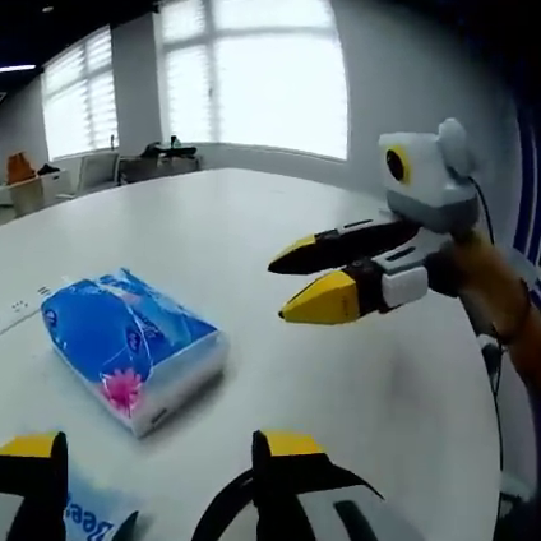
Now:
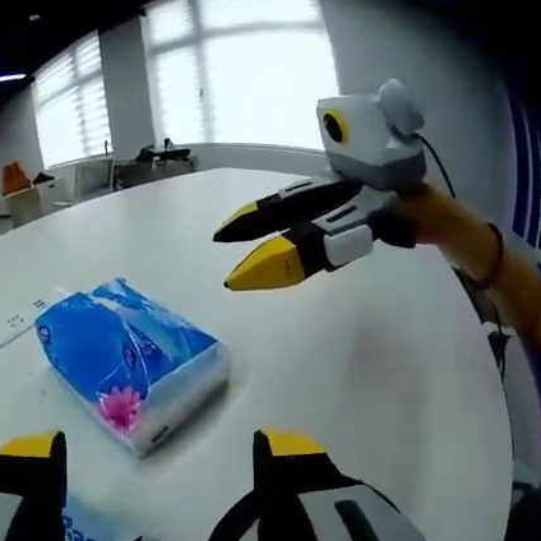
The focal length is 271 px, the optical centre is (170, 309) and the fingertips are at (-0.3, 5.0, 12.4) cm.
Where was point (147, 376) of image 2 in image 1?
[150, 359]
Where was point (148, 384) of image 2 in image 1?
[150, 366]
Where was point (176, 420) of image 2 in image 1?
[175, 403]
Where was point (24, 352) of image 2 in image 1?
[29, 335]
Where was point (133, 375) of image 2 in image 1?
[135, 358]
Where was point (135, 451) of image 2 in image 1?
[135, 431]
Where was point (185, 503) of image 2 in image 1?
[180, 481]
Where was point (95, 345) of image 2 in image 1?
[99, 329]
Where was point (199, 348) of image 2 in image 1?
[200, 334]
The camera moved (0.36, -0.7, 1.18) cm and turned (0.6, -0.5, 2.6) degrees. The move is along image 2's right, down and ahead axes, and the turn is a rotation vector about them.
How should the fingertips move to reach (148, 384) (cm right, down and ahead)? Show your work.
Match in image 1: (150, 366)
Lens distortion: too large to triangulate
Estimated depth ≈ 15.3 cm
Right of the camera ≈ -1.3 cm
Down from the camera ≈ 4.4 cm
Offset = (right, down, depth) − fingertips = (-1.3, 4.4, 15.3) − (-0.3, 5.0, 12.4) = (-1.0, -0.6, 2.9) cm
Would the fingertips close on that exact spot? no
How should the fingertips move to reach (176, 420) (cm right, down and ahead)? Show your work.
Match in image 1: (175, 403)
Lens distortion: too large to triangulate
Estimated depth ≈ 17.4 cm
Right of the camera ≈ 0.4 cm
Down from the camera ≈ 7.6 cm
Offset = (right, down, depth) − fingertips = (0.4, 7.6, 17.4) − (-0.3, 5.0, 12.4) = (0.7, 2.6, 5.0) cm
Would the fingertips close on that exact spot? no
